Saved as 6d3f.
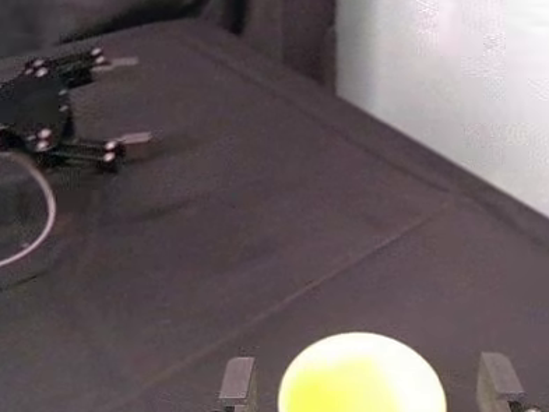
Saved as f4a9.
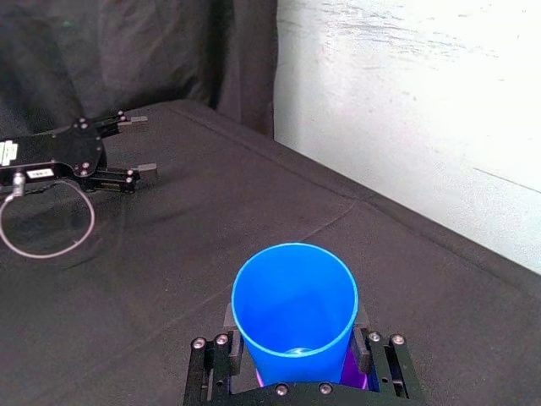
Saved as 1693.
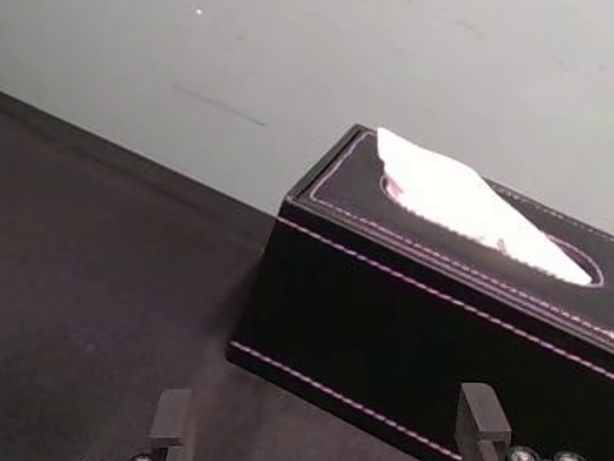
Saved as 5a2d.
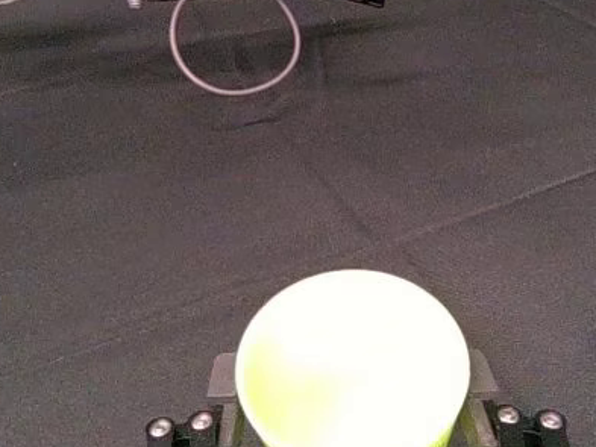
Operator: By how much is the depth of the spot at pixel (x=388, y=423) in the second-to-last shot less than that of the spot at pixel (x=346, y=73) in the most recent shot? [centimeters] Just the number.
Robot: 14.4
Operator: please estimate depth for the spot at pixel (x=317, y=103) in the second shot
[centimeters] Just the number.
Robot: 86.6
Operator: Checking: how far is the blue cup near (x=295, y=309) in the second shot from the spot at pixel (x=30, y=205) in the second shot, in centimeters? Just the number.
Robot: 46.3
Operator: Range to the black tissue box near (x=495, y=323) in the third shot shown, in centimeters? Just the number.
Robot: 27.5
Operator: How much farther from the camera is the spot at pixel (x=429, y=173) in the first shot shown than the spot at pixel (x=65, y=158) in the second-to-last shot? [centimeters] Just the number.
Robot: 7.5
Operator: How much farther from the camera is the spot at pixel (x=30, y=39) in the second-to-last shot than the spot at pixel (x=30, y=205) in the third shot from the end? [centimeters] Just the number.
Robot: 28.2
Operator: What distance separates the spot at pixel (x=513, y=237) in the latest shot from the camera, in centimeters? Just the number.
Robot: 31.6
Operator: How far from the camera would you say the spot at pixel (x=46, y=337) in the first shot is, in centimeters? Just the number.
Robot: 39.0
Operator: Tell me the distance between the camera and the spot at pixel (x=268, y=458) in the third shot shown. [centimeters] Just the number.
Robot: 28.4
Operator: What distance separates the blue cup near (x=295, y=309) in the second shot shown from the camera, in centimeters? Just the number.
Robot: 19.1
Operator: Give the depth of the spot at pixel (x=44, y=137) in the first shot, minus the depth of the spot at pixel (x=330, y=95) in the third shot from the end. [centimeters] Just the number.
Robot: -43.9
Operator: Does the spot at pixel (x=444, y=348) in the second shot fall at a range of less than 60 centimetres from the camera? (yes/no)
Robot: Yes
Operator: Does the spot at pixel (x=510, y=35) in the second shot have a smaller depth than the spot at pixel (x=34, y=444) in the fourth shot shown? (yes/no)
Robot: No
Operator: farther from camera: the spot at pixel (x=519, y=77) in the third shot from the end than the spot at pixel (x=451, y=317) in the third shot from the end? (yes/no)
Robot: Yes
